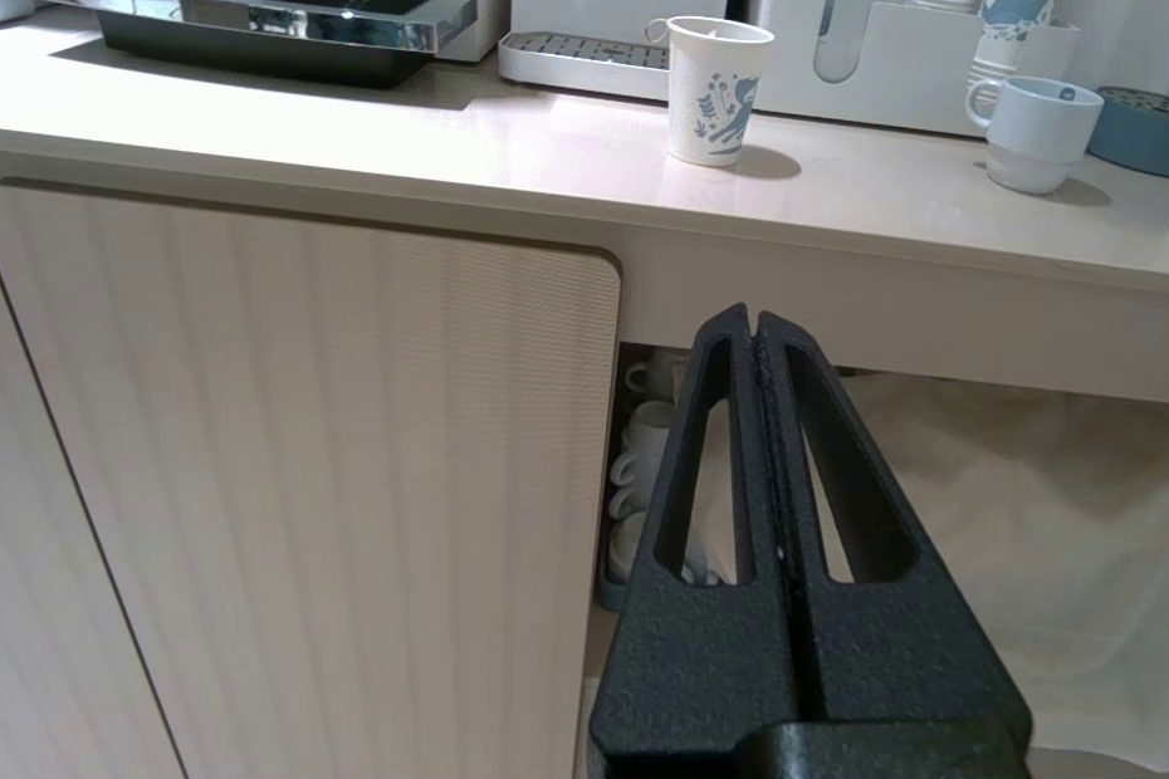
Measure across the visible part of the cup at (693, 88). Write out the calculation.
Physical span ≈ 10.5 cm
Edges: (674, 156), (714, 17)
Apparent span = √((714 − 674)² + (156 − 17)²) = 145 px
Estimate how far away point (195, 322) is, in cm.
55.2
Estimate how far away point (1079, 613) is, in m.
0.831
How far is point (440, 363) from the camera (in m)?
0.571
